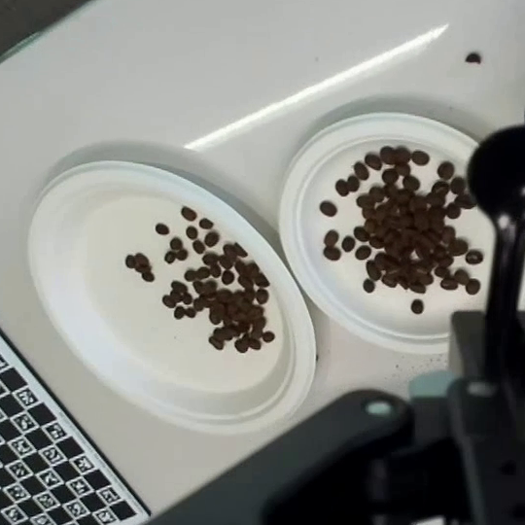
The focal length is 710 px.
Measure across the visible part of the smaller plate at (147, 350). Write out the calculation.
Physical span: about 21.7 cm
Opposite edges: (54, 181), (287, 414)
Span in pixels = sqrt((287 - 54)^2 + (414 - 181)^2) = 330 px
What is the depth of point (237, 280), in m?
0.466
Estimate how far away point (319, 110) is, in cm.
38.3
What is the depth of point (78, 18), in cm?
40.6
